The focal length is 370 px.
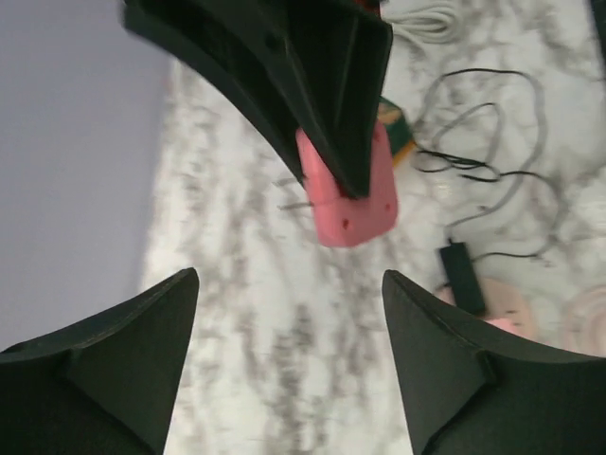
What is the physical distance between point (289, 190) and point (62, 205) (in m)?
0.352

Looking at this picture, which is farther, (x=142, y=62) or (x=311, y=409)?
(x=142, y=62)

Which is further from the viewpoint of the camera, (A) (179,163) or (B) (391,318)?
(A) (179,163)

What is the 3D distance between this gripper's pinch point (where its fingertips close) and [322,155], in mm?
59

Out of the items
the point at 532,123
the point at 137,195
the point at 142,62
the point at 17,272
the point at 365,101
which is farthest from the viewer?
the point at 142,62

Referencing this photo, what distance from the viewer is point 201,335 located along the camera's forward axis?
578mm

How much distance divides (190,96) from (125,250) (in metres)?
0.329

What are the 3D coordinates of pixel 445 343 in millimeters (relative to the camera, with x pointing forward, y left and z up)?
(83, -31, -25)

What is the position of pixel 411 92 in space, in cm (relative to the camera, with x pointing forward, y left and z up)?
(52.1, -14.8, 19.7)

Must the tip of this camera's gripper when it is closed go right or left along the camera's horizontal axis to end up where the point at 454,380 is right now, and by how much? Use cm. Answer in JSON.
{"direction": "right", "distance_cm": 3.8}

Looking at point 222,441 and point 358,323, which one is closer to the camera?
point 358,323

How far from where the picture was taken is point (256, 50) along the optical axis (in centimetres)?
14.5

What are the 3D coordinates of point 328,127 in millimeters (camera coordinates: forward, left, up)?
(162, -10, 46)

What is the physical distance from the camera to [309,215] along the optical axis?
0.545 m

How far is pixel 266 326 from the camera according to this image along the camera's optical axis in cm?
52.9

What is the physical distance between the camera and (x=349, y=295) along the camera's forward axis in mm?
485

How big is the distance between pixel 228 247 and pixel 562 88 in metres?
0.497

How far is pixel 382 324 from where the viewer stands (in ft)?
1.500

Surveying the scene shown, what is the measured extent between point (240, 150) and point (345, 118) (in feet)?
1.630

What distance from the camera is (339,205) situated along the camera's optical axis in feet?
0.573

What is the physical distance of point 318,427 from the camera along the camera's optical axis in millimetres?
459

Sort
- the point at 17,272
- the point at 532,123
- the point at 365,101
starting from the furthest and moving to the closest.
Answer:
the point at 17,272
the point at 532,123
the point at 365,101

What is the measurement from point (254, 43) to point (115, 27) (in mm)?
723

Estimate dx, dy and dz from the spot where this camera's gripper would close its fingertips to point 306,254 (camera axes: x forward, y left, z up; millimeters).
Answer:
(381, -7, -13)

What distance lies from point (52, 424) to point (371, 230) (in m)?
0.154

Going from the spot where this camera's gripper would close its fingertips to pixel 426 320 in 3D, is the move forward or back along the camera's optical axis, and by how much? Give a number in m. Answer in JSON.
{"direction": "back", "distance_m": 0.054}

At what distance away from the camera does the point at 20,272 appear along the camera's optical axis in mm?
507
